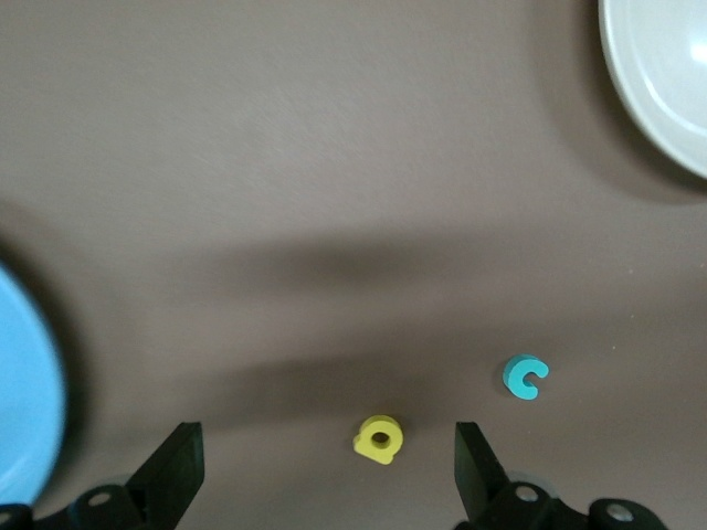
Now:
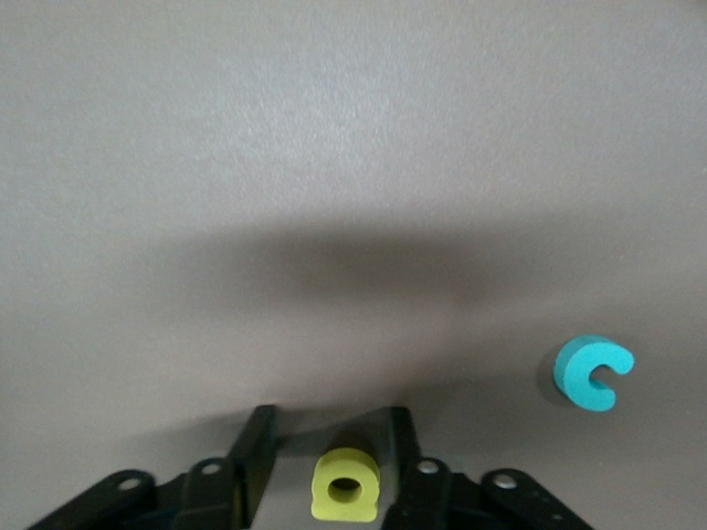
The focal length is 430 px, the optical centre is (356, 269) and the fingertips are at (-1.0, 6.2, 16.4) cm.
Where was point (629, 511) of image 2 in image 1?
[543, 462]
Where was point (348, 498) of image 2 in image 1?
[381, 446]
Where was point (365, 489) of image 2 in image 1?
[389, 443]
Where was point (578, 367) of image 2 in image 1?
[517, 372]
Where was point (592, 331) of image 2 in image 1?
[526, 352]
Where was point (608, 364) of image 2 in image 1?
[534, 372]
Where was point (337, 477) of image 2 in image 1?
[378, 431]
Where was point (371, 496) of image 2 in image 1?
[394, 449]
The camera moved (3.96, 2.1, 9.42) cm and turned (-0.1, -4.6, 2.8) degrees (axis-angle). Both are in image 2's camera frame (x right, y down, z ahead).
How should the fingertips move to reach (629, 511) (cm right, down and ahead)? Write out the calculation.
Match in image 1: (543, 462)
Lens distortion: small
Without the rotation = (543, 462) rotated by (0.1, 4.6, -2.8) degrees = (595, 458)
Parallax in y = 458 − 511 = -53 px
Pixels from centre = 458 − 269 = 189 px
Depth = (focal length × move down − pixels from centre × move ahead) / parallax = (430 × 2.1 − 189 × 9.42) / (-53) = (903 − 1780.38) / (-53) = -877.38 / (-53) = 16.6 cm
Right of the camera ≈ 10.7 cm
Down from the camera ≈ 9.5 cm
From the fingertips = (right, down, depth) − fingertips = (10.7, 9.5, 16.6) − (-1.0, 6.2, 16.4) = (11.7, 3.3, 0.2) cm
Between the fingers? no
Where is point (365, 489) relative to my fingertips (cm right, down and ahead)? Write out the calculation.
Match in image 1: (389, 443)
Lens distortion: small
Without the rotation = (389, 443) rotated by (0.1, 4.6, -2.8) degrees = (433, 441)
Parallax in x = 433 − 365 = 68 px
Pixels from centre = 433 − 356 = 77 px
Depth = (focal length × move right − pixels from centre × move ahead) / parallax = (430 × 3.96 − 77 × 9.42) / 68 = (1702.8 − 725.34) / 68 = 977.46 / 68 = 14.4 cm
Right of the camera = (x − centre x) × depth / focal length = (365 − 356) × 14.4 / 430 = 0.3 cm
Down from the camera = (y − centre y) × depth / focal length = (489 − 269) × 14.4 / 430 = 7.4 cm
From the fingertips = (right, down, depth) − fingertips = (0.3, 7.4, 14.4) − (-1.0, 6.2, 16.4) = (1.3, 1.2, -2.0) cm
Between the fingers? maybe
